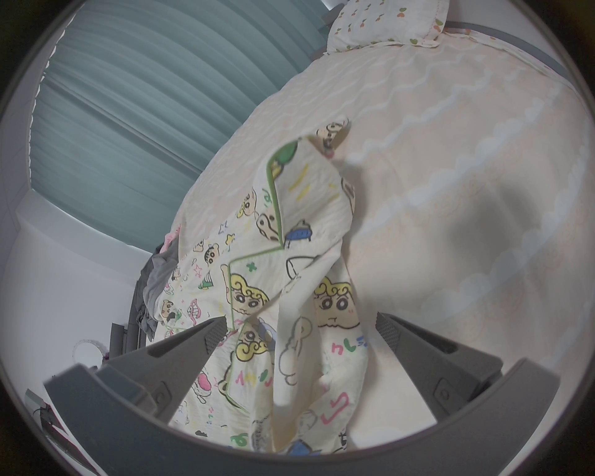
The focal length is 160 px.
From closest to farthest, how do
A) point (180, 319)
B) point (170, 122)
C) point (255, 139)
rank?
point (180, 319)
point (255, 139)
point (170, 122)

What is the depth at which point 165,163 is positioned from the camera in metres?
1.11

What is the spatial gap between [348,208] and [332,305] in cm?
6.9

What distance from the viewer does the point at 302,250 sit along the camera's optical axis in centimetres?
11.6

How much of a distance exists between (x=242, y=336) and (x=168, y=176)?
1.73 m

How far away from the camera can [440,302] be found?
69 mm

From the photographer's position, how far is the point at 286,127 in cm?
32.4

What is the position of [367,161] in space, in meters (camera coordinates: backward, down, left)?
(-0.144, -0.077, -0.071)

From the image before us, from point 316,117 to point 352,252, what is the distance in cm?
27.4

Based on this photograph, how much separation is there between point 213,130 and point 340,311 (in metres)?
1.51

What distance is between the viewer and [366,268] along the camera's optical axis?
0.11 meters

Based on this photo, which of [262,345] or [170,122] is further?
[170,122]

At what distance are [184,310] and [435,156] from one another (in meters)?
0.43

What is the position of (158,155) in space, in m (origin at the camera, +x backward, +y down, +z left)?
(-1.030, -0.729, 1.213)

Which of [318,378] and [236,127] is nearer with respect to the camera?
[318,378]

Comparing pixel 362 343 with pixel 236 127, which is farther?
pixel 236 127

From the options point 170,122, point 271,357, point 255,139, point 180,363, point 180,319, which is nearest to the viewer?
point 180,363

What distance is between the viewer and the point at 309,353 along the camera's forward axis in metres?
0.10

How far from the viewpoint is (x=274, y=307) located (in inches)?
5.40

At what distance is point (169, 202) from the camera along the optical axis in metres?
1.42

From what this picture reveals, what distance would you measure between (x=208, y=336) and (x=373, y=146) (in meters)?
0.21

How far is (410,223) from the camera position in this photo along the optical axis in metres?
0.10

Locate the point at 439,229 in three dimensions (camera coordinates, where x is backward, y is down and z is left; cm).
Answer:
(-8.6, -0.6, -9.6)
